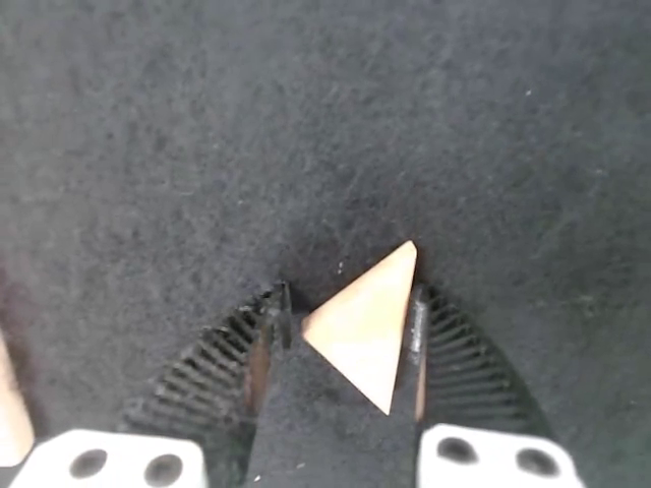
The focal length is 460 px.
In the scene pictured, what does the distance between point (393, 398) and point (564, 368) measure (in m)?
0.046

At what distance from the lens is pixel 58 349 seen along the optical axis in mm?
120

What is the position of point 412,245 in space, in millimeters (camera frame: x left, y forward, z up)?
(-22, 109, -2)

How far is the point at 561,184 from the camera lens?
0.104 metres

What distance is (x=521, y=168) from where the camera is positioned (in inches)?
4.05

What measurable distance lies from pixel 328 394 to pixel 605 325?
74mm

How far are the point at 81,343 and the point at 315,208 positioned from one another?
0.071 metres

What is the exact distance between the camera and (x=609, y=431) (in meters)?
0.132

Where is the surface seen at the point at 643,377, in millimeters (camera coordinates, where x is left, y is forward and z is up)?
(-87, 124, -38)

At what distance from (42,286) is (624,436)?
0.535 ft

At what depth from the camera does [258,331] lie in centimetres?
10.2

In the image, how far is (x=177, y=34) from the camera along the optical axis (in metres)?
0.093

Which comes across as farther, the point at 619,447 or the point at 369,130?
the point at 619,447

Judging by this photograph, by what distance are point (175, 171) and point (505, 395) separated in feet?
0.269

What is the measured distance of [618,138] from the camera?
10.0cm

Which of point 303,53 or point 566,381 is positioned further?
point 566,381

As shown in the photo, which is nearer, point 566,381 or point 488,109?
point 488,109

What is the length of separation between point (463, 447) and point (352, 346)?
40 millimetres

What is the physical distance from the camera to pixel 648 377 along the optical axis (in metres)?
0.124

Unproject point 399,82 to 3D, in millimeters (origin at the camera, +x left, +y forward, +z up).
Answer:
(-17, 96, 32)

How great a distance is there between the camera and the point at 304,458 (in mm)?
136
